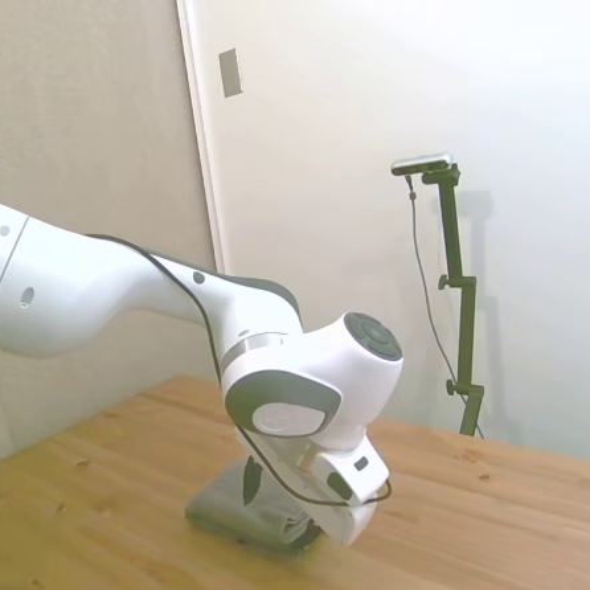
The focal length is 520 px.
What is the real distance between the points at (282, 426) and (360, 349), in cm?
10.4
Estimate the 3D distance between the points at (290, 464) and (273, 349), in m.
0.198
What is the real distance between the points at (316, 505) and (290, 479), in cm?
4.3
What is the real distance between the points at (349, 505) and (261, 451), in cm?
13.5
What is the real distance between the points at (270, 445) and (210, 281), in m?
0.225
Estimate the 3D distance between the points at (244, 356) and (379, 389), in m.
0.134
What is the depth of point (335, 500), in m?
0.589
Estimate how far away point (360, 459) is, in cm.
56.8
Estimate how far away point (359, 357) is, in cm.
48.3
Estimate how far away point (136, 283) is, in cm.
47.8
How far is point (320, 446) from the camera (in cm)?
54.8
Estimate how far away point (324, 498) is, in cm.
59.6
